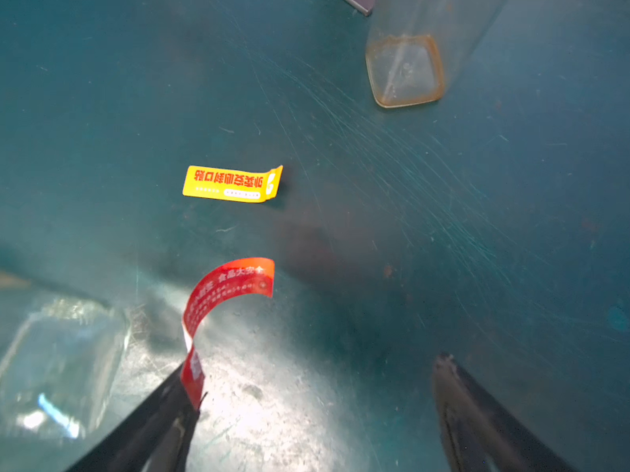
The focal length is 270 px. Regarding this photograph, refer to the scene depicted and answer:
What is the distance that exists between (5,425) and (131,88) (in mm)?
229

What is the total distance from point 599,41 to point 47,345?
17.90 inches

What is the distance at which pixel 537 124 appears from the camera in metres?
0.196

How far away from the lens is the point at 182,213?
18.9 cm

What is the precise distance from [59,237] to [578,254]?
1.176 ft

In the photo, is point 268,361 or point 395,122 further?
point 395,122

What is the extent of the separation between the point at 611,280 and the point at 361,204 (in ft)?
0.552

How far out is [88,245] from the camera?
7.35 inches

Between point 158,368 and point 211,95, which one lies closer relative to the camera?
point 158,368

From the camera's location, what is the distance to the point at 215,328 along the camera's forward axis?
17.8cm

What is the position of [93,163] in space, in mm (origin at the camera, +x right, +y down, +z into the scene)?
(-167, -51, 196)

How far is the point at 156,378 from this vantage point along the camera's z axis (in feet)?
0.569

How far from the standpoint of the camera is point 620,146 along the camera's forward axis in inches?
7.61

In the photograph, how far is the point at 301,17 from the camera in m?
0.214

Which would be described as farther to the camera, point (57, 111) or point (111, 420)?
point (57, 111)

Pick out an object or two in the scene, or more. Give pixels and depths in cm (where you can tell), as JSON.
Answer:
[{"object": "red label", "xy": [218, 295]}, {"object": "yellow label", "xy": [232, 184], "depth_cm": 19.1}]

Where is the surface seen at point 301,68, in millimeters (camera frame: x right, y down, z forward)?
(-11, -124, 206)

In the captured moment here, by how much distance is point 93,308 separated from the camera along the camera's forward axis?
0.180m
